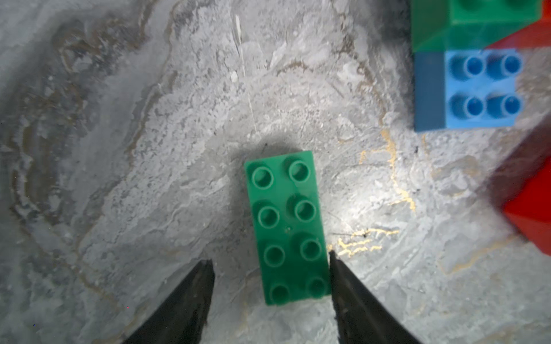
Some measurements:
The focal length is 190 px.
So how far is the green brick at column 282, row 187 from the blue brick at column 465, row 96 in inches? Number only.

4

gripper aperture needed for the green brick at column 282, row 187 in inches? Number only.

1

